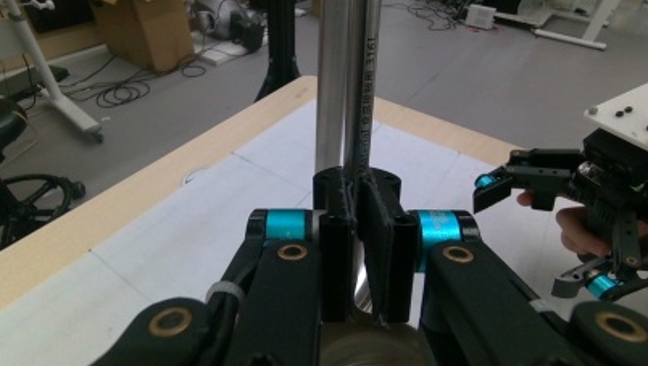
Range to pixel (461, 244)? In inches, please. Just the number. 2.9
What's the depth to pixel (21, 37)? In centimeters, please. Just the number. 144.3
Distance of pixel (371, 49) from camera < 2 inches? No
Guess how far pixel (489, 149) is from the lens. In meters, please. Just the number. 0.541
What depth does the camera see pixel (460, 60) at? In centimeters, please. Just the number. 238.0
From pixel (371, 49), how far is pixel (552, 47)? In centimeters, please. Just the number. 325.5
